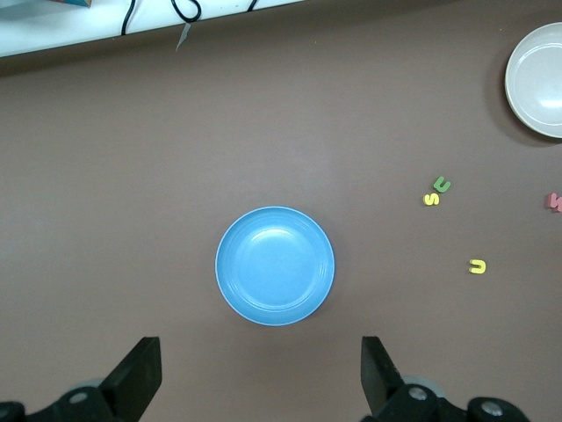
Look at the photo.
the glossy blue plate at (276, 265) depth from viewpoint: 22.9 inches
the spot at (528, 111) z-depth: 23.1 inches
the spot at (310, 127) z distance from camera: 23.5 inches
